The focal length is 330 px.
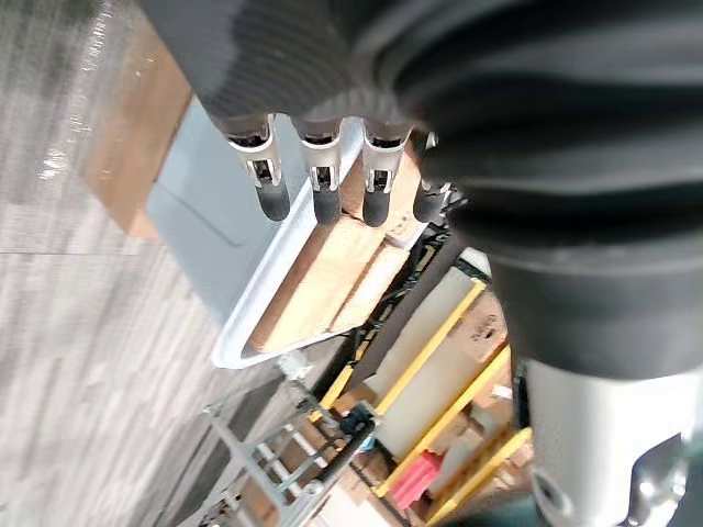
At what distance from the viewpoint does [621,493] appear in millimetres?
63

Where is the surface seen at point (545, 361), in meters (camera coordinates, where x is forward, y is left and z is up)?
(0.062, -0.034, -0.016)

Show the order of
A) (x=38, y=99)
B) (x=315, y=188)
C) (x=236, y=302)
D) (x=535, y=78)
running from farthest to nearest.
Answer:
(x=38, y=99), (x=236, y=302), (x=315, y=188), (x=535, y=78)

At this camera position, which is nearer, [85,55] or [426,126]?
[426,126]

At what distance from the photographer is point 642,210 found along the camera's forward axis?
4.9 centimetres

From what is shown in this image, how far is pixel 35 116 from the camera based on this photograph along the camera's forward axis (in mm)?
521

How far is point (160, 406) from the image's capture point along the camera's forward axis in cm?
133.5

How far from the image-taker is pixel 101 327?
2.899ft

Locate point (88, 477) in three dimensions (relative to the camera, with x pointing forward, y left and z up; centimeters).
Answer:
(125.4, 103.5, -76.9)

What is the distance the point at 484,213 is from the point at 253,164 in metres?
0.096

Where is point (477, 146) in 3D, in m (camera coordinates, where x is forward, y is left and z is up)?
(0.060, -0.021, 0.023)

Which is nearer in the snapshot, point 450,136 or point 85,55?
point 450,136

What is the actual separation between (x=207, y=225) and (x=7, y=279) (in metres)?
0.512

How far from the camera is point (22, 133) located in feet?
1.708

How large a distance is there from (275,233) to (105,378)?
38.38 inches

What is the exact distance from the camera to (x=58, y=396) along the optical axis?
3.004 ft

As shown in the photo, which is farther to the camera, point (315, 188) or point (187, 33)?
point (315, 188)

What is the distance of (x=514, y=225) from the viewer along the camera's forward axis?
6.0 centimetres

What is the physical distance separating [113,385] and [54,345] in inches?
11.65

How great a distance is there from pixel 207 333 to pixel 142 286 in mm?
407

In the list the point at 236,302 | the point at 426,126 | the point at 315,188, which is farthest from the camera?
the point at 236,302

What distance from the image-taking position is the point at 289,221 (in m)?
0.382

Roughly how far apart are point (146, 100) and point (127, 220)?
19.7cm
